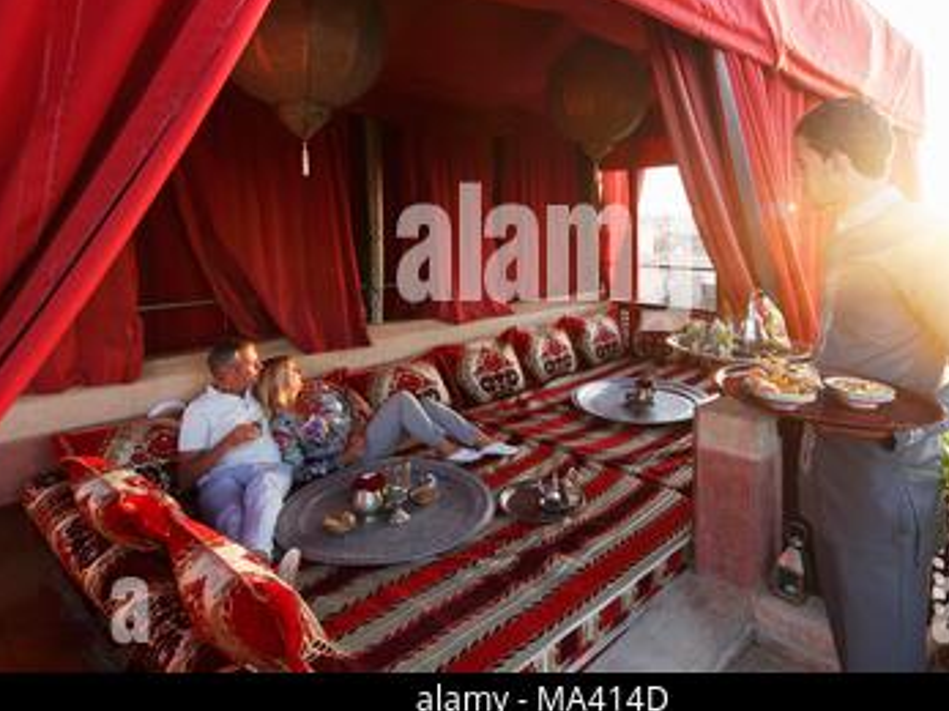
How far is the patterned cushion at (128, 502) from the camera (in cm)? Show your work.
Edges: (63, 467), (179, 507)
True size ≈ 37.0 cm
Size in pixels = √((179 − 63)² + (507 − 467)²) = 123 px
Focal length ≈ 530 px
Distance from the camera = focal length × true size / size in pixels = 530 × 37.0 / 123 = 159.4 cm
